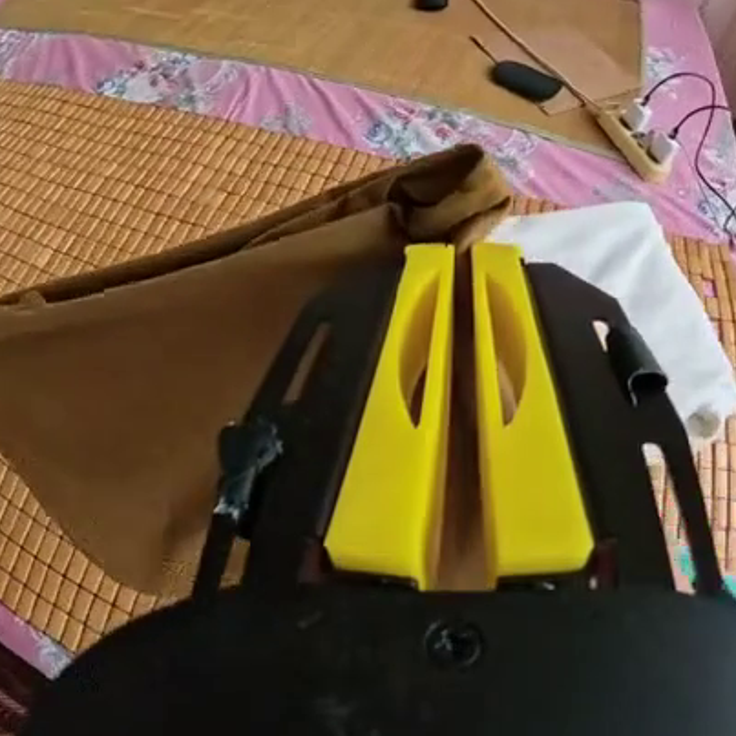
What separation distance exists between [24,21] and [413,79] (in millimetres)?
1180

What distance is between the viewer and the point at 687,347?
474 millimetres

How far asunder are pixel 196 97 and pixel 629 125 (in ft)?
2.84

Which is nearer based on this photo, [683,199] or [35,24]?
[683,199]

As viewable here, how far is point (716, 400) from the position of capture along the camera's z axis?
1.452 feet

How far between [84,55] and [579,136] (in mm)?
1153

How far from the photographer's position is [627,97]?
0.91 m

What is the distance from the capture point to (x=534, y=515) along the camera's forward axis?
0.07 metres

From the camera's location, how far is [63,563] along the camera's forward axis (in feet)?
1.85

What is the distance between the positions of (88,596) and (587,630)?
0.66 metres

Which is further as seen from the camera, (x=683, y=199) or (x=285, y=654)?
(x=683, y=199)

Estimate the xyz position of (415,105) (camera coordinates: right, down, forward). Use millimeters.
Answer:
(80, -497, 886)

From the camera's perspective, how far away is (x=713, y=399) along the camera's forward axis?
17.49 inches

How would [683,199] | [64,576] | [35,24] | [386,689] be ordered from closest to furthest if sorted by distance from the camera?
[386,689] < [64,576] < [683,199] < [35,24]

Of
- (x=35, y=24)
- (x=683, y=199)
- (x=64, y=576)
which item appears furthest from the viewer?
(x=35, y=24)

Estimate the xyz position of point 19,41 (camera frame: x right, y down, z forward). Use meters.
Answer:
(-0.991, -0.786, 1.033)

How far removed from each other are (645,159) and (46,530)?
3.587ft

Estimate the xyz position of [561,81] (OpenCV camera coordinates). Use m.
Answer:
(0.399, -0.593, 0.902)

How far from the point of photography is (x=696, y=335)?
479 mm

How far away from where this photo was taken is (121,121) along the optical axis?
876 mm

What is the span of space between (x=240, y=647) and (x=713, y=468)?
68.1 cm

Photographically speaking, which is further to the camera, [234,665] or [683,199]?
[683,199]

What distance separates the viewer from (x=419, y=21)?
3.364ft
